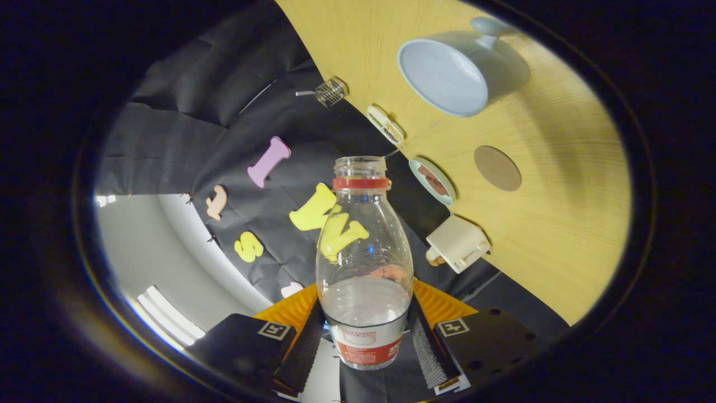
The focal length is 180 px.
Query: Which is further off, the round brown coaster at x=497, y=168 or the little oval holder at x=386, y=124?
Result: little oval holder
Query: Who's farther from the camera here, point x=458, y=201 or the cream box at x=458, y=242?
Result: point x=458, y=201
Query: Quick check: how far is the cream box at x=458, y=242 from the round brown coaster at x=497, y=168, in cm? Roughly is fine.
Result: 32
Query: Distance of point x=447, y=225 relative to the little oval holder at x=386, y=124, in cm? Roughly is fine.
Result: 46
